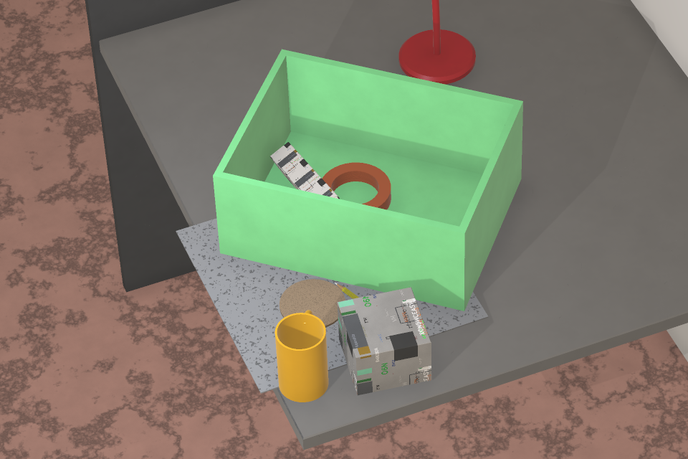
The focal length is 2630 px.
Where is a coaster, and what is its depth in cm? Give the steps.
Position in the image: (312, 300)
Edge pixels: (283, 294), (337, 306)
Size in pixels = sqrt((337 - 283)**2 + (306 - 294)**2) = 55 px
Actual size ~ 8.7 cm
Depth = focal length * actual size / size in pixels = 2630 * 8.7 / 55 = 416.0 cm
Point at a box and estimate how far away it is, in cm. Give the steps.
Position in the image: (384, 341)
Edge pixels: (375, 294), (394, 387)
Size in pixels = sqrt((394 - 375)**2 + (387 - 294)**2) = 95 px
Actual size ~ 14.2 cm
Depth = focal length * actual size / size in pixels = 2630 * 14.2 / 95 = 393.1 cm
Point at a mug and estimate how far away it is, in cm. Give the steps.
Position in the image: (302, 356)
Edge pixels: (299, 312), (304, 401)
Size in pixels = sqrt((304 - 299)**2 + (401 - 312)**2) = 89 px
Actual size ~ 13.3 cm
Depth = focal length * actual size / size in pixels = 2630 * 13.3 / 89 = 393.0 cm
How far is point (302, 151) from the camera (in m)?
4.258
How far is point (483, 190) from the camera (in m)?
3.948
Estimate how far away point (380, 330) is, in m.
3.871
